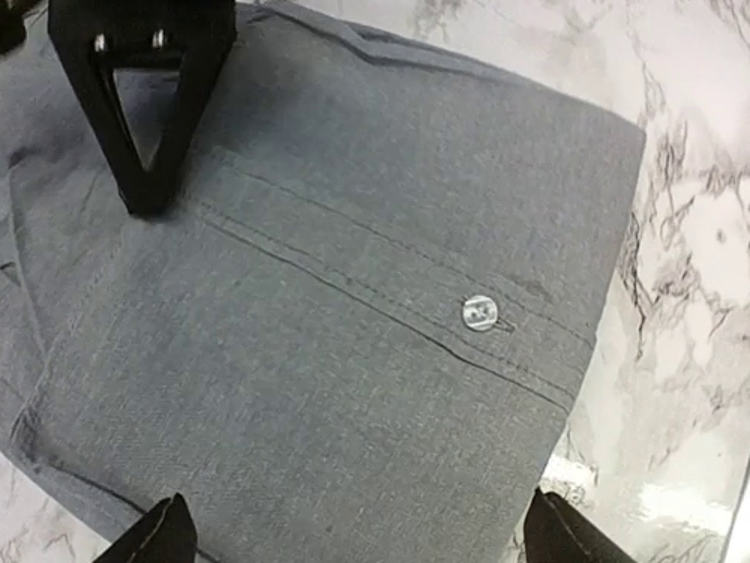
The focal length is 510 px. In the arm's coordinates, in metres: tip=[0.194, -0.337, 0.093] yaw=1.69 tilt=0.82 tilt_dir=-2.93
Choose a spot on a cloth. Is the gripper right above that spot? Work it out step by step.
Cloth: pixel (260, 352)
Going straight down, the gripper lands at: (380, 499)
Gap right in the image ≈ -0.042 m
Gap up in the image ≈ 0.052 m
Image right, in the arm's axes = (cos(yaw), sin(yaw)) = (cos(1.69), sin(1.69)) = (-0.119, 0.993)
Image up, in the arm's axes = (-sin(yaw), cos(yaw)) = (-0.993, -0.119)
Move = gap right × image right + gap up × image up = -0.042 × (-0.119, 0.993) + 0.052 × (-0.993, -0.119) = (-0.047, -0.048) m
Goal = tip + move = (0.194, -0.337) + (-0.047, -0.048) = (0.147, -0.385) m
Distance to move = √((-0.047)² + (-0.048)²) = 0.067 m
Lined up (within 0.02 m)? 0.067 ≥ 0.02, so no
